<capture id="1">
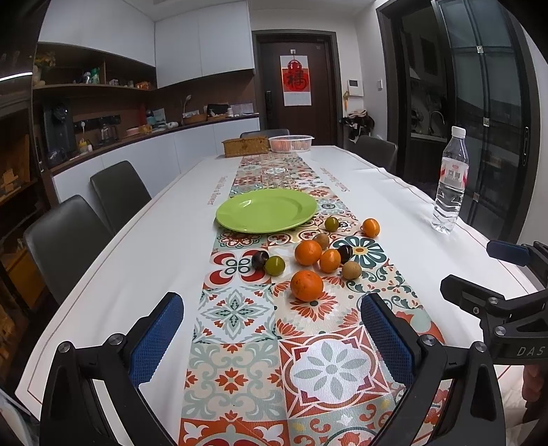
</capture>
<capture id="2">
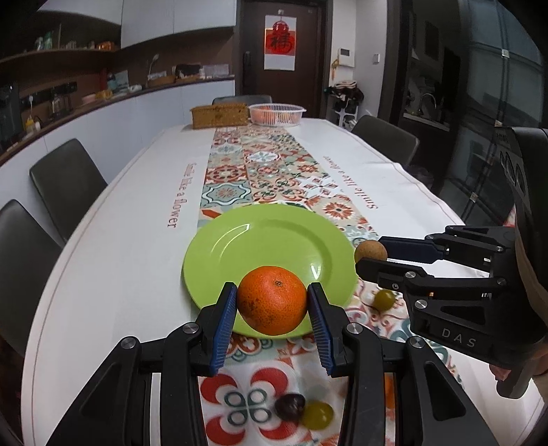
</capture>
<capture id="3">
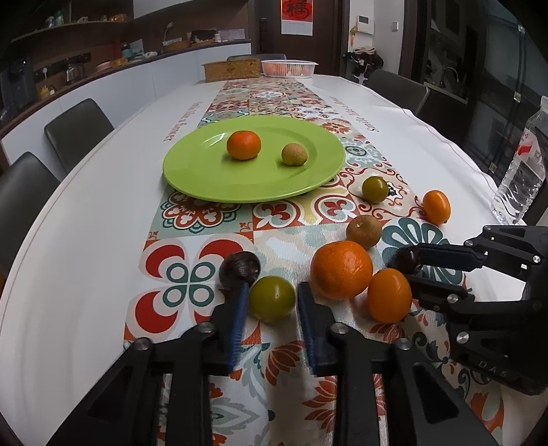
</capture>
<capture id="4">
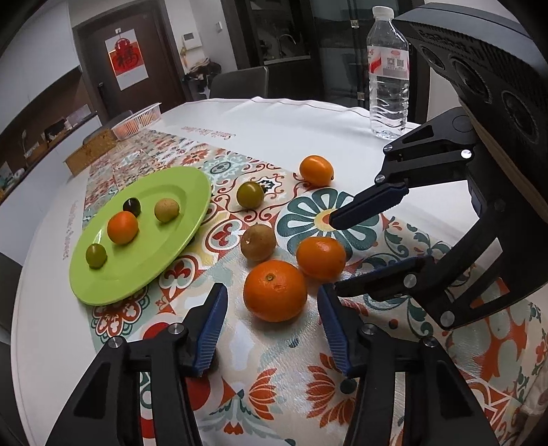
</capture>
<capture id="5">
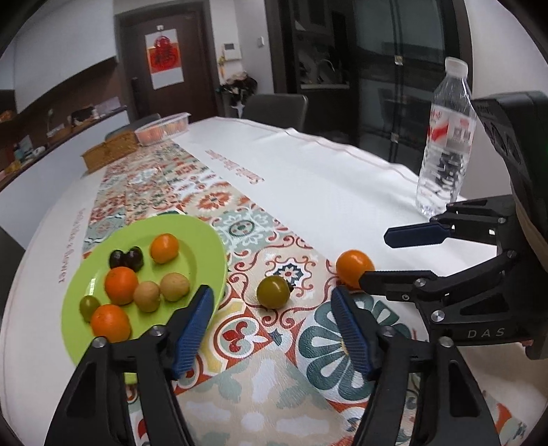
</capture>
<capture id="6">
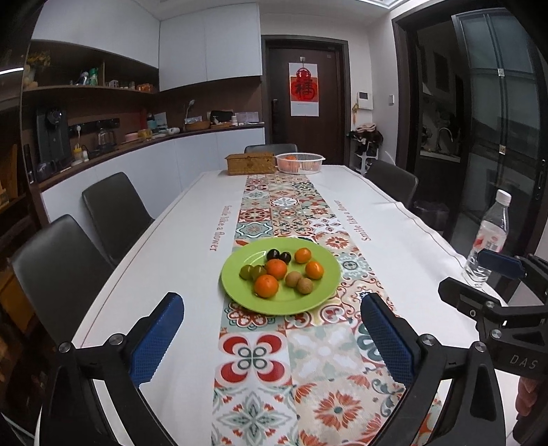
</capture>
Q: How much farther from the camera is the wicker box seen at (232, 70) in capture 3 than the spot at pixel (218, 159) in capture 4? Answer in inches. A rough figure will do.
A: 18 inches
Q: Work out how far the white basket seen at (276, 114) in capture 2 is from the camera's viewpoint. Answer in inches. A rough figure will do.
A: ~34 inches
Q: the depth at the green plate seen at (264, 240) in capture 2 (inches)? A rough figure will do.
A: ~12 inches
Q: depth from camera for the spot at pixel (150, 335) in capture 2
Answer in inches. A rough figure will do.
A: ~7 inches
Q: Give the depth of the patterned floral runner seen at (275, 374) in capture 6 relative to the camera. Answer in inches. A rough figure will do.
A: ~9 inches
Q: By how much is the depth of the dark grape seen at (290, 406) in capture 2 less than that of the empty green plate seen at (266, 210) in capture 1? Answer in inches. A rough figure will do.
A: 14 inches
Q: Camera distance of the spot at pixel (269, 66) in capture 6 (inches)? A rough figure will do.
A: ~79 inches
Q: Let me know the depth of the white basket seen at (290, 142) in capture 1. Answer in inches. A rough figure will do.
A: ~46 inches
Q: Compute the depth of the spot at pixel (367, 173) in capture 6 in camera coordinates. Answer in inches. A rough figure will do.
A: ~40 inches
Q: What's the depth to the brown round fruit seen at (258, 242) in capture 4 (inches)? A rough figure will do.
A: ~6 inches
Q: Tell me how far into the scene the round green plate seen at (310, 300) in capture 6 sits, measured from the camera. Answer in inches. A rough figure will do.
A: ~13 inches
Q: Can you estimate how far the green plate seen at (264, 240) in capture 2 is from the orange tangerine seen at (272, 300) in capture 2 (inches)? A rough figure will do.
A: ~8 inches
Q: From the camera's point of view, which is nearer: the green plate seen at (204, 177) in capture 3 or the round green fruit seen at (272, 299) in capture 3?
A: the round green fruit
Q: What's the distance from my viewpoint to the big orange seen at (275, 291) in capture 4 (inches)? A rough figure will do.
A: ~5 inches
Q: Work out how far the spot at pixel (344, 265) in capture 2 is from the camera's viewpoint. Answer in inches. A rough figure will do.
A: ~10 inches
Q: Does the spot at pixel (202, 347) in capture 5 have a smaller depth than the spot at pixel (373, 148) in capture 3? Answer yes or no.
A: yes
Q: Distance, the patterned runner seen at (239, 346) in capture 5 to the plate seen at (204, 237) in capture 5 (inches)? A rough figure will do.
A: ~5 inches
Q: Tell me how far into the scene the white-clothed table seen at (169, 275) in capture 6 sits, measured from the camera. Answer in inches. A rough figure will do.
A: ~16 inches
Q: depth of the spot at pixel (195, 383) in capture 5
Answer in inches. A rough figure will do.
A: ~5 inches
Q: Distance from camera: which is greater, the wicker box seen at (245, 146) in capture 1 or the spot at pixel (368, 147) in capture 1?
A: the wicker box seen at (245, 146) in capture 1
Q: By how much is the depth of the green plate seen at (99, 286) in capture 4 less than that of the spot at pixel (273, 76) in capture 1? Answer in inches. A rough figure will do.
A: 78 inches
